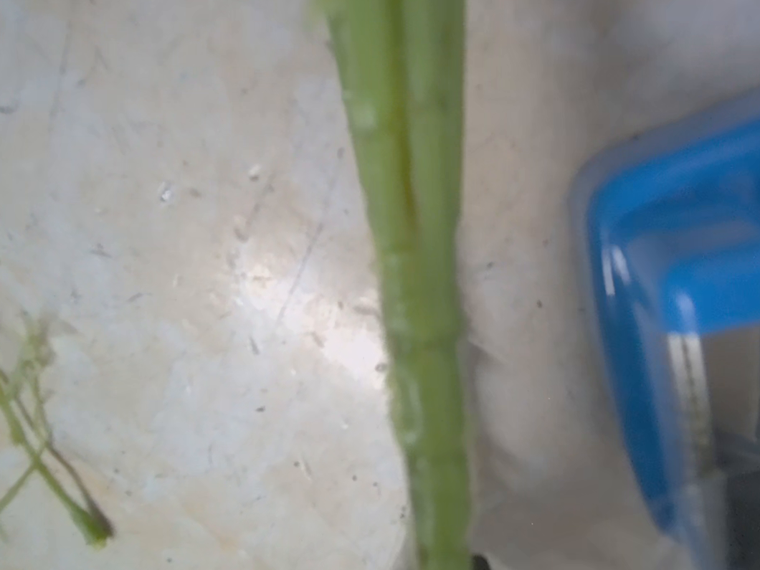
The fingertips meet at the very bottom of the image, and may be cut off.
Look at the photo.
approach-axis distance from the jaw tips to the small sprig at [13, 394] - 3.5 centimeters
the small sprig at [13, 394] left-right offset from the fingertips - 11.3 centimeters left
